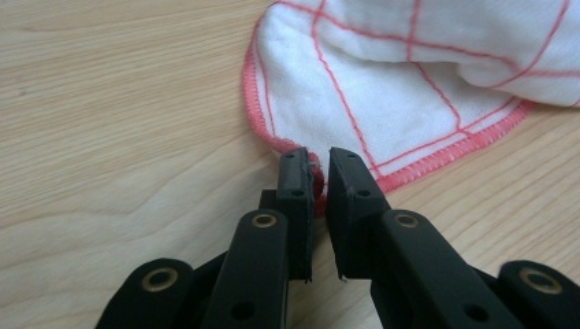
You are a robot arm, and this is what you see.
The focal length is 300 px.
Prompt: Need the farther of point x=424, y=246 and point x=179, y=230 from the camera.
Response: Point x=179, y=230, it's more distant.

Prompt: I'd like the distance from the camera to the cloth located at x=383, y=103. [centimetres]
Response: Close to 12.7 centimeters.

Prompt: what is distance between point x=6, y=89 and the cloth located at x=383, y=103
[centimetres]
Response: ~16.1 centimeters

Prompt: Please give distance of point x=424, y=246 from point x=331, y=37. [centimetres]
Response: I get 10.5 centimeters.

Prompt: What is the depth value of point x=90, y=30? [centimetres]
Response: That's 14.5 centimeters.

